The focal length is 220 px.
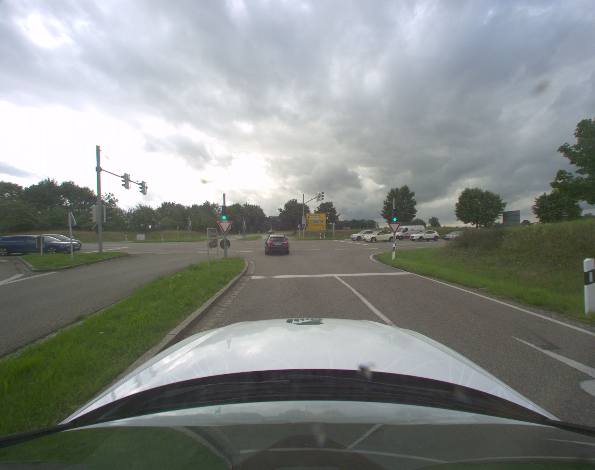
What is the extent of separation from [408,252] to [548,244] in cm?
826

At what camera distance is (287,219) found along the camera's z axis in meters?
66.7

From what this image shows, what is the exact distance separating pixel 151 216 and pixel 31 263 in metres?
39.9

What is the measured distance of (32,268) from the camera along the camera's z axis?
10.9 m

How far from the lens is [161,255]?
1620cm

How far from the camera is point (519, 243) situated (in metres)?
9.33

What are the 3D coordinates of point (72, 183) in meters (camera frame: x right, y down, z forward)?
(-55.24, -12.04, 53.72)

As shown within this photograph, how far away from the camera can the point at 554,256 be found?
7.60 m

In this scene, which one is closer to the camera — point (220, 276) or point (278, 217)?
point (220, 276)

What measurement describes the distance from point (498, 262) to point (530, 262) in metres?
1.11

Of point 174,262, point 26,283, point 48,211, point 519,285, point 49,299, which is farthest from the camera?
point 48,211

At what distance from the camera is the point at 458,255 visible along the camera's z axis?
11.8m

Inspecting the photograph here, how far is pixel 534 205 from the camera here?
53998mm

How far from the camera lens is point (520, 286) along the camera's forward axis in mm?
6454

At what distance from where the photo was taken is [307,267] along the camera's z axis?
10.4 meters

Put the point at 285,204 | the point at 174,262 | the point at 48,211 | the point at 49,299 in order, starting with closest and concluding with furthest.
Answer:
1. the point at 49,299
2. the point at 174,262
3. the point at 48,211
4. the point at 285,204

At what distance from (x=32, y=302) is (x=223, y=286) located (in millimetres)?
4731

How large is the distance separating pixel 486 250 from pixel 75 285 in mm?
16812

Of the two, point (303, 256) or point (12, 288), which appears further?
point (303, 256)

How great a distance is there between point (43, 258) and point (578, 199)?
32016mm

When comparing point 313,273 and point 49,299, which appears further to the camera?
point 313,273

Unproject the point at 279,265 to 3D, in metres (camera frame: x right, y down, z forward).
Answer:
(-1.09, 1.60, 11.15)

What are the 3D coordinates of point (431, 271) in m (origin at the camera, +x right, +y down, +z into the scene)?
(4.90, 1.41, 8.40)
